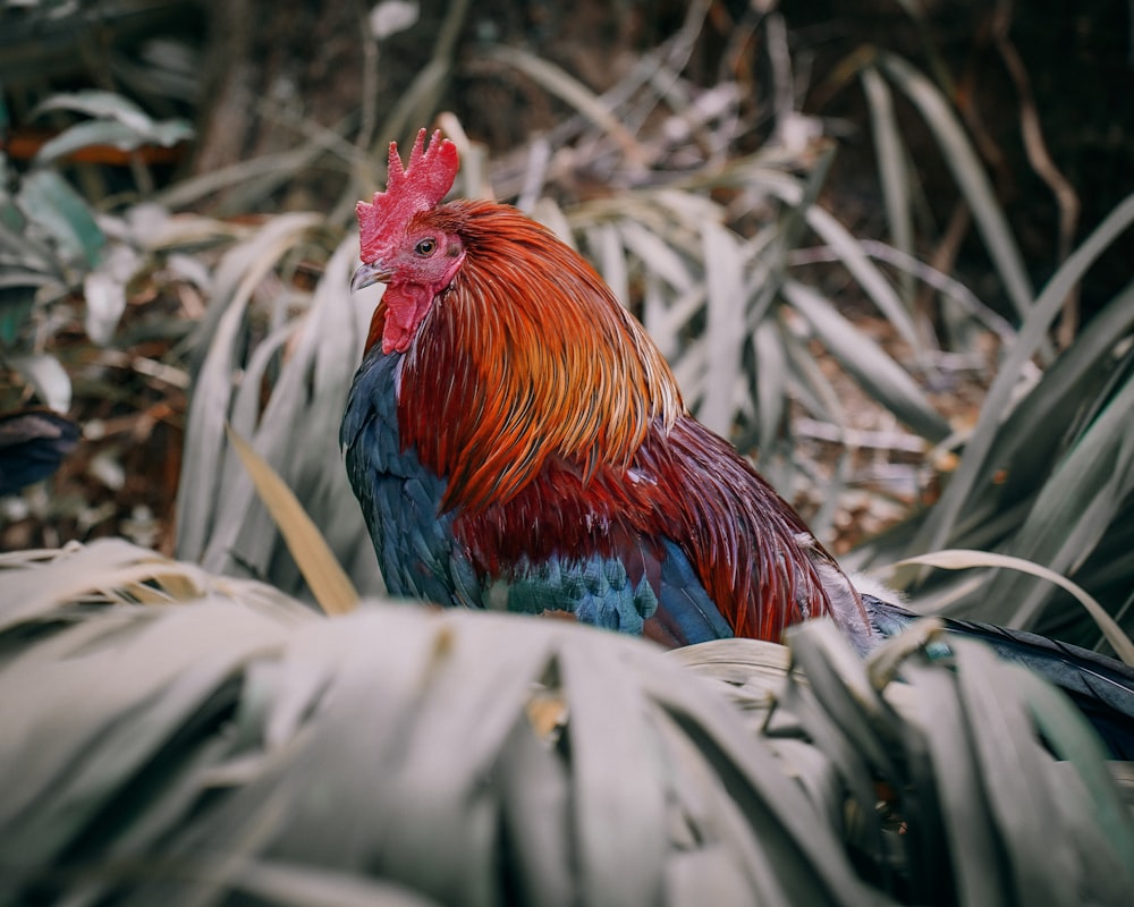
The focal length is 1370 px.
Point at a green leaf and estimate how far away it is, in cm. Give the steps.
Pixel: (61, 215)
Edges: (27, 175), (98, 262)
Span in pixels = √((98 − 27)² + (262 − 175)²) = 112 px
Physical span ≈ 7.0 cm
Depth = focal length × physical span ÷ span in pixels = 1370 × 7.0 ÷ 112 = 85.6 cm
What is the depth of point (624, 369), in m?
0.703
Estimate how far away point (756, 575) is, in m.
0.692
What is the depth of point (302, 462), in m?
0.822
